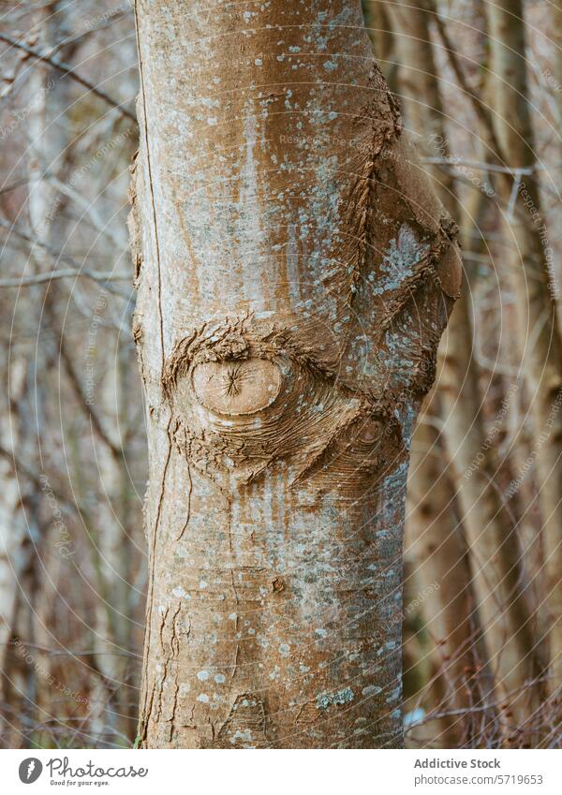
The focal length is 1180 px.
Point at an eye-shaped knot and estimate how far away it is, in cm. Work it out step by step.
Position in the image: (237, 385)
Edge pixels: (193, 387), (280, 383)
Apparent span = √((280 − 193)² + (387 − 383)²) = 87 px
Physical span ≈ 8.0 cm
Depth = focal length × physical span / apparent span = 1180 × 8.0 / 87 = 108.5 cm
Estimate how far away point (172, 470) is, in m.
1.130
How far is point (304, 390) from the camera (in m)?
1.089
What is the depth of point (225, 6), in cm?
105.2
